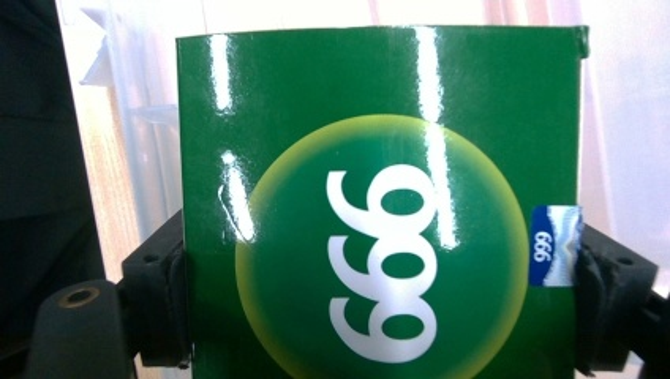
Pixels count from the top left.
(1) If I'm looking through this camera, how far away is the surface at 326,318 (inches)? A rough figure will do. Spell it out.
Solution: three inches
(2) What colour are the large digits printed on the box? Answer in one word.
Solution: White
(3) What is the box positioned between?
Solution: The box is between the two black jaws of the gripper.
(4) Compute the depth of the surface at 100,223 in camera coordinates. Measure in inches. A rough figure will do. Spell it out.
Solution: seven inches
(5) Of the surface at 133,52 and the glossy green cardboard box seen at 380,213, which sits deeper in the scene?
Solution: the surface at 133,52
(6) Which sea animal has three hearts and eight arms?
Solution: The octopus
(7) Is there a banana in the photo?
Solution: No, there isn't.
